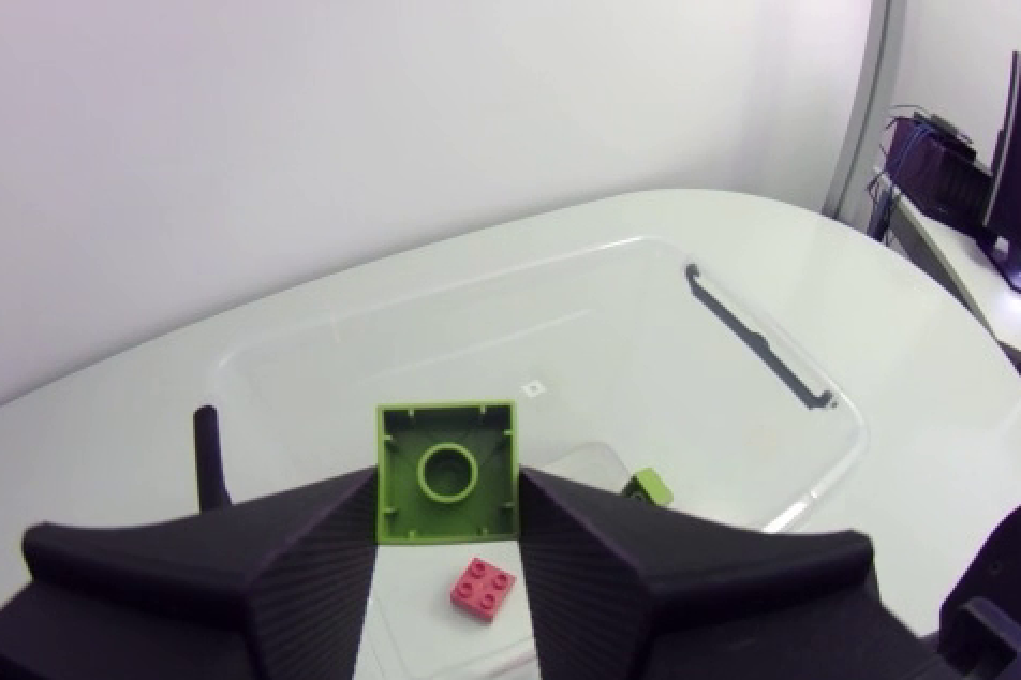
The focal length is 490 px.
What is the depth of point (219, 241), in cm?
49.1
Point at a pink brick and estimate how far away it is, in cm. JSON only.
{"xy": [483, 588], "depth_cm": 28.1}
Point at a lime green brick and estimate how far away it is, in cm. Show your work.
Position in the image: (449, 466)
Edges: (447, 404), (447, 541)
Size in pixels = 541 - 404 = 137 px
True size ~ 3.1 cm
Depth = focal length * true size / size in pixels = 490 * 3.1 / 137 = 11.1 cm
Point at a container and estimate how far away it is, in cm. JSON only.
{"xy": [758, 342], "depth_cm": 23.3}
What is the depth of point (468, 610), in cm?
28.0
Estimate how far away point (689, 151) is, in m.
0.731
